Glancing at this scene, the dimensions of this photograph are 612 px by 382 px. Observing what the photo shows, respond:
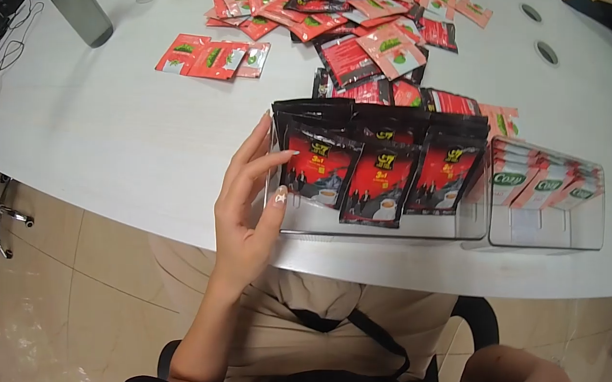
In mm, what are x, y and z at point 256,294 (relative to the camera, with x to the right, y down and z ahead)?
(-80, 168, 451)

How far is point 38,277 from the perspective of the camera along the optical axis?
1.033 m

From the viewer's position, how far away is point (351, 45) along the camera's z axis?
1.168 feet

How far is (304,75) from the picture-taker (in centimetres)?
35.7

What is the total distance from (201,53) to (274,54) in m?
0.107

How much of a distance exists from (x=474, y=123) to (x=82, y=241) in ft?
4.947

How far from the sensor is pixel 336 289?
0.505 metres

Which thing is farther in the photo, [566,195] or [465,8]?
[465,8]

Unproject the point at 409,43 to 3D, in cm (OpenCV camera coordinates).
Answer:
(13.5, -19.2, 33.3)

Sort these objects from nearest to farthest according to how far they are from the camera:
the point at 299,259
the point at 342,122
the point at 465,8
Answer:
the point at 342,122 < the point at 299,259 < the point at 465,8

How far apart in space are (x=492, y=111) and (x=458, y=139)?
162mm

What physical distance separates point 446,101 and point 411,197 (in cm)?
14.0

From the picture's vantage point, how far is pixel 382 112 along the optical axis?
237mm

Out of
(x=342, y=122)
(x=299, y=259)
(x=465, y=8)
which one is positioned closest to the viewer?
(x=342, y=122)

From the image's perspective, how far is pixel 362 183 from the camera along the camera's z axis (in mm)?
277

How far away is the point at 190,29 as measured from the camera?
394mm

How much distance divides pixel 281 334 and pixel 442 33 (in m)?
0.535

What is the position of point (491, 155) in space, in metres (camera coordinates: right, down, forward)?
(0.179, -0.033, 0.244)

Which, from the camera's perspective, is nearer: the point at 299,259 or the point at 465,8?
the point at 299,259

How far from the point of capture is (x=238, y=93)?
0.354 m

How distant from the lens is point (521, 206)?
0.292m

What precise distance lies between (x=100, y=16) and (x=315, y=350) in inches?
27.61
